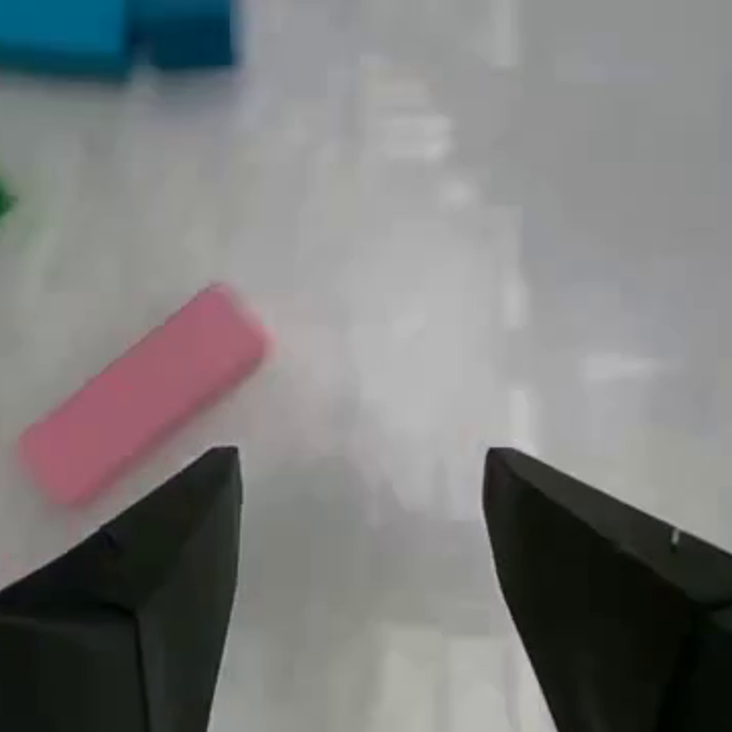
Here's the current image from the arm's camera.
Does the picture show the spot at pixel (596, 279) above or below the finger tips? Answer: Above
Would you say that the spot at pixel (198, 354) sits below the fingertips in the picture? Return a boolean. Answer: False
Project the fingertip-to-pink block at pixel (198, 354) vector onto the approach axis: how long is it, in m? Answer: 0.081 m
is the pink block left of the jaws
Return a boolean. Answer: True
